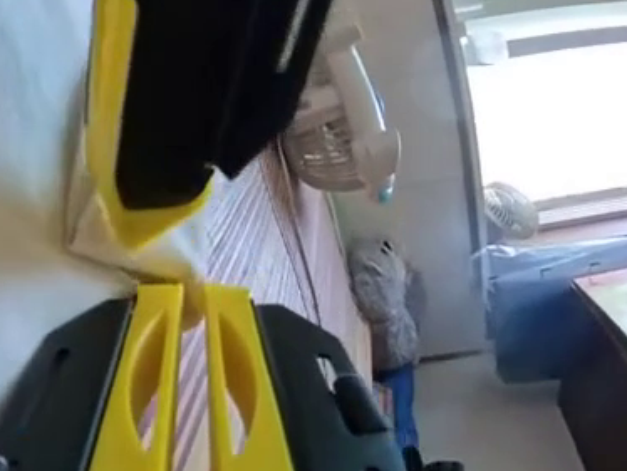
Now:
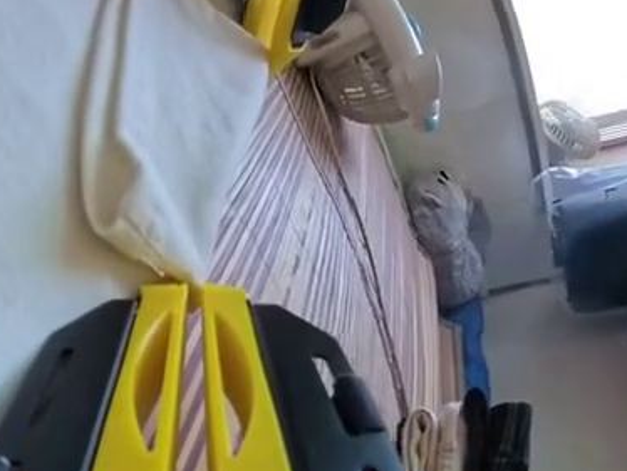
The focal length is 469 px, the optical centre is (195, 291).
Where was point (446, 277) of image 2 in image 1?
[382, 343]
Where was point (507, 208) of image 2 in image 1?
[444, 282]
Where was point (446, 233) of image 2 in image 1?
[385, 301]
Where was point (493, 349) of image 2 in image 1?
[423, 414]
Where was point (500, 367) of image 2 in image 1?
[428, 432]
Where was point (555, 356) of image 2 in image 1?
[483, 424]
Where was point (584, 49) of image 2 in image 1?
[532, 136]
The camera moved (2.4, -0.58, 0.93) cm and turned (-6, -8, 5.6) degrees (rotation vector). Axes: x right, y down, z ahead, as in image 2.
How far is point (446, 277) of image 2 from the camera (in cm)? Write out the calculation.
Same point in image 1: (382, 343)
Lens distortion: too large to triangulate
Estimated depth ~ 135.6 cm
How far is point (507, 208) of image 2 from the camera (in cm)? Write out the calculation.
Same point in image 1: (444, 282)
Lens distortion: too large to triangulate
Estimated depth ~ 150.0 cm
